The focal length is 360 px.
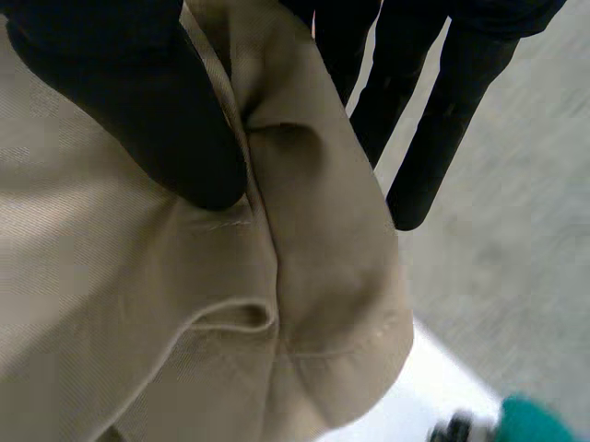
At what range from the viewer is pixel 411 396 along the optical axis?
41.1 centimetres

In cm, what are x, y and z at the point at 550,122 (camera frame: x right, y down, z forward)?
(34.2, -12.6, 47.4)

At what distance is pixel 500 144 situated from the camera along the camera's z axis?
0.50 metres

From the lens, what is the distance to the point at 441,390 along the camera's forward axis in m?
0.46

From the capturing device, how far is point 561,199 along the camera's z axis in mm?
479

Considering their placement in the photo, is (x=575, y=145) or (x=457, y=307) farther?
(x=457, y=307)

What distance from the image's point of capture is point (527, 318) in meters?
0.52

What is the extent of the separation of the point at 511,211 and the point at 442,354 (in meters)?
0.24

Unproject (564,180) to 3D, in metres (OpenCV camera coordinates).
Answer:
(0.361, -0.049, 0.475)

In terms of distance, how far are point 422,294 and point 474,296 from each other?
0.07m

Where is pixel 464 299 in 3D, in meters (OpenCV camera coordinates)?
(0.263, 0.125, 0.552)

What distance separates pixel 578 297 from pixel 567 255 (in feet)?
0.20

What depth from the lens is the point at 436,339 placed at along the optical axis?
0.58 meters

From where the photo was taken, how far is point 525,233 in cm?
50.3

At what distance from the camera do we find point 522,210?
1.644ft

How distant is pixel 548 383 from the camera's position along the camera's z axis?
0.52 m

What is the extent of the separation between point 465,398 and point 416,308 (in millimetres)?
144

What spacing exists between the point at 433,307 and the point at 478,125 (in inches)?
11.13

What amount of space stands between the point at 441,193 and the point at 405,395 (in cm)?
29.2
